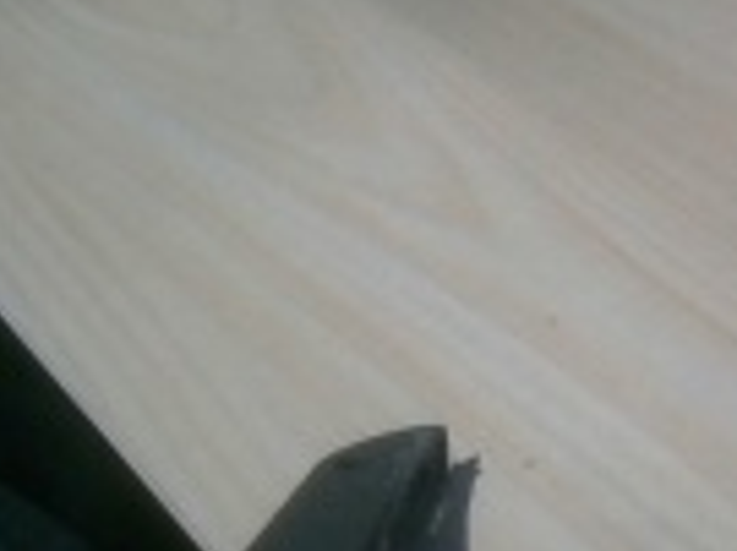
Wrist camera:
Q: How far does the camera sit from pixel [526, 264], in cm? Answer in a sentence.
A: It's 18.3 centimetres away.
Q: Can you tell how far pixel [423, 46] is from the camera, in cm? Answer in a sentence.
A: It's 22.4 centimetres away.
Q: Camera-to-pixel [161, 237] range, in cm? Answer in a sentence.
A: I'd estimate 20.9 centimetres.
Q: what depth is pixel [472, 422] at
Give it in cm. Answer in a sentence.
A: Its depth is about 16.7 centimetres.
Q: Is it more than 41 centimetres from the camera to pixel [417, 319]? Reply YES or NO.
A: NO.
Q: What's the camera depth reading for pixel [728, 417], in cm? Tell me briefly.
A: Close to 15.4 centimetres.
